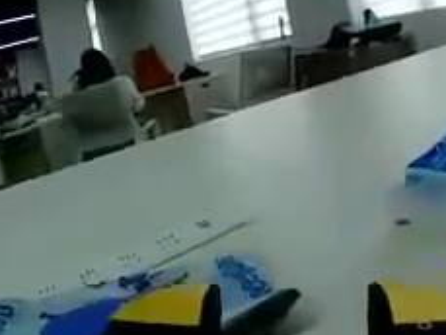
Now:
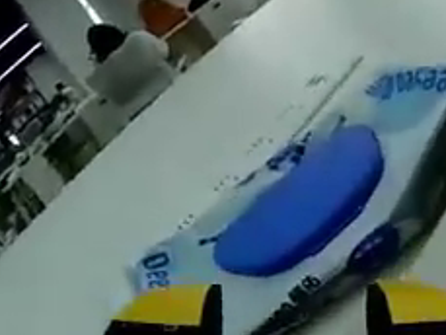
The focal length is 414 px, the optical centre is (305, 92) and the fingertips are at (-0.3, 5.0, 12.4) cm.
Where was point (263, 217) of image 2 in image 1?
[92, 319]
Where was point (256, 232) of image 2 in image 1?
[80, 330]
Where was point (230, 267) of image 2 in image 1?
out of view
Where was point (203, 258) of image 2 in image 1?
[36, 329]
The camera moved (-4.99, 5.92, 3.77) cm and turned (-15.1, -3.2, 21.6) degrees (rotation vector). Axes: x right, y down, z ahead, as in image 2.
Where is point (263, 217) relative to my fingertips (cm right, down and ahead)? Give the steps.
Match in image 1: (92, 319)
Lens distortion: too large to triangulate
Depth: about 21.2 cm
Right of the camera: about -2.2 cm
Down from the camera: about 6.6 cm
From the fingertips = (right, down, depth) - fingertips = (-2.2, 6.6, 21.2) - (-0.3, 5.0, 12.4) = (-1.9, 1.6, 8.8) cm
Between the fingers? no
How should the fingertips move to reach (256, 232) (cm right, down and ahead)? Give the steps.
Match in image 1: (80, 330)
Lens distortion: too large to triangulate
Depth: about 20.2 cm
Right of the camera: about -2.5 cm
Down from the camera: about 7.1 cm
From the fingertips = (right, down, depth) - fingertips = (-2.5, 7.1, 20.2) - (-0.3, 5.0, 12.4) = (-2.2, 2.1, 7.8) cm
Between the fingers? no
